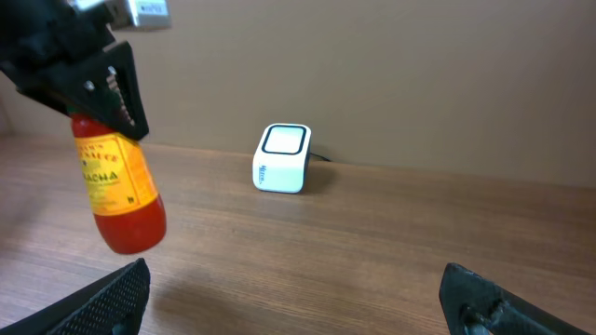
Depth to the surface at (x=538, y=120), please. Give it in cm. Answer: ~51.2 centimetres
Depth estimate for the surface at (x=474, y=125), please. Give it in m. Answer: ~0.542 metres
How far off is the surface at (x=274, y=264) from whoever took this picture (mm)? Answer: ~366 millimetres
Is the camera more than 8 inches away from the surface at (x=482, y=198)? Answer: yes
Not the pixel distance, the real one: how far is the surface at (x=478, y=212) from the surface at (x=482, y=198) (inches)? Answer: ~2.0 inches
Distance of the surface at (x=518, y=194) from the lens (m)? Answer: ~0.515 metres
